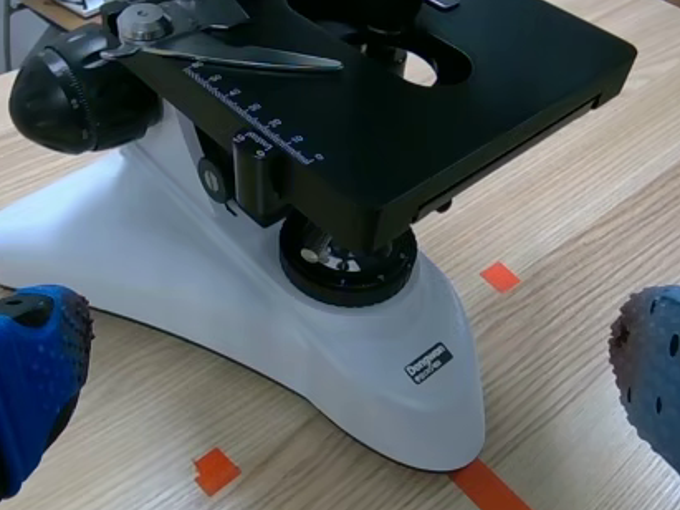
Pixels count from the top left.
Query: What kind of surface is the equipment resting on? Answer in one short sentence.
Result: It is resting on a light tabletop with a wood-grain pattern.
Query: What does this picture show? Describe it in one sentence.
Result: A white and black microscope stands on a table marked with orange-red patches, with a blue gripper finger at the left edge and a greyish-blue one at the right.
Query: How much larger is the depth of the spot at (105, 509) than that of the spot at (546, 101)?
Result: 6.9 cm
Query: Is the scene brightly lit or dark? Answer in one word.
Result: Bright
Query: how far away is the spot at (71, 484) from the camera in this shot
Result: 30.3 cm
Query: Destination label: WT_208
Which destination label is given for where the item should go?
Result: WT_208
